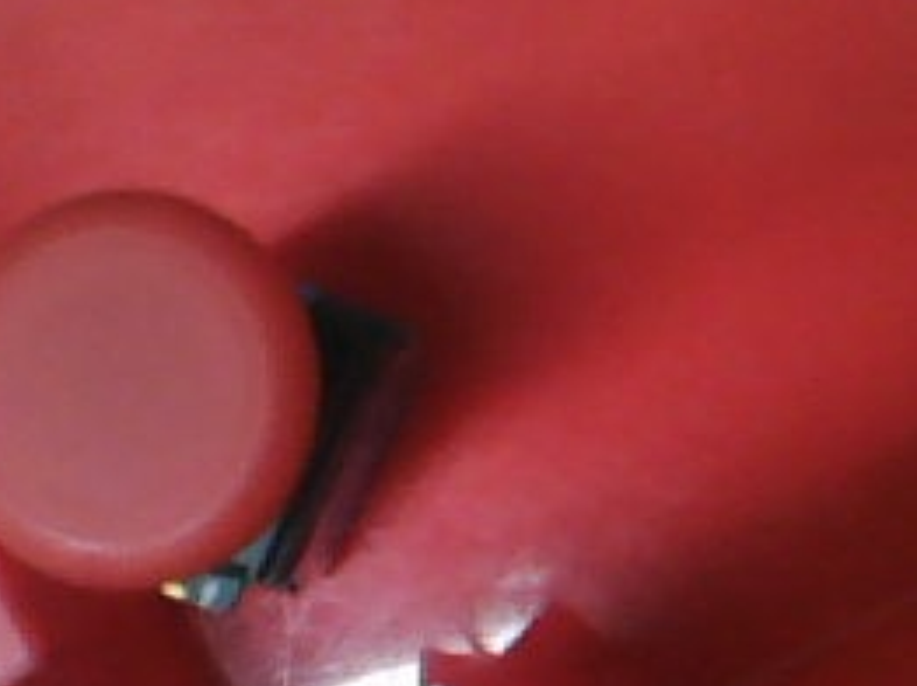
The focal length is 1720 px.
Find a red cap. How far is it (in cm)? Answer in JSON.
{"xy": [127, 358], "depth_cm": 16.5}
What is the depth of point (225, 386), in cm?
16.3
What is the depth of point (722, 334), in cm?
22.5
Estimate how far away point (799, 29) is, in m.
0.223
